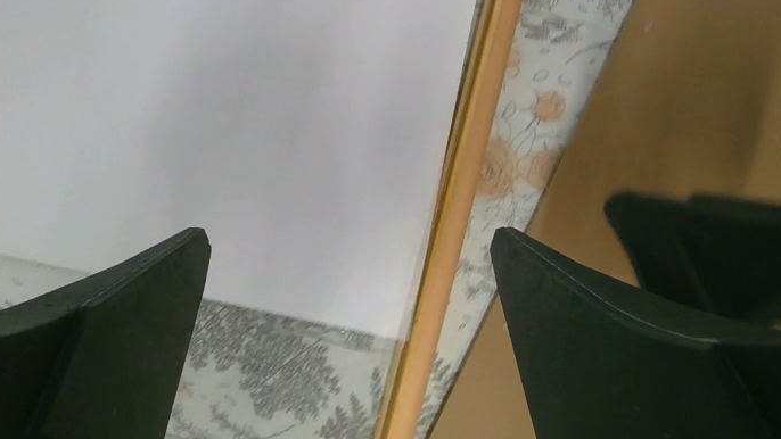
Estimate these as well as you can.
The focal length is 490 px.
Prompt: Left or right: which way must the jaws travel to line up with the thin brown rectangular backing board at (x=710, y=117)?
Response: Right for the thin brown rectangular backing board at (x=710, y=117).

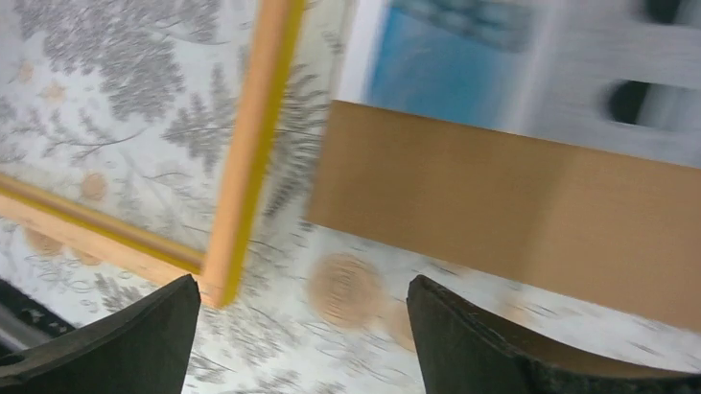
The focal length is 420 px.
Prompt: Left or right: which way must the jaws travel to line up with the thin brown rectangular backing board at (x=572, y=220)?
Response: Right for the thin brown rectangular backing board at (x=572, y=220).

